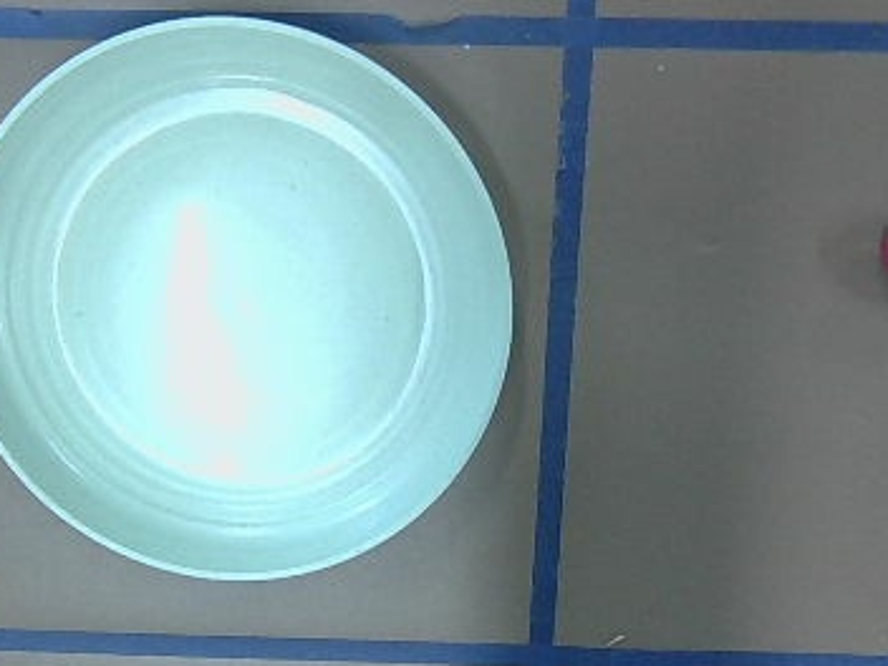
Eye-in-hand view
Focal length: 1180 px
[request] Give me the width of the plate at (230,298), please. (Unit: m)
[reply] roughly 0.197 meters
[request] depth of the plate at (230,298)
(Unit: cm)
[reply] roughly 42.8 centimeters
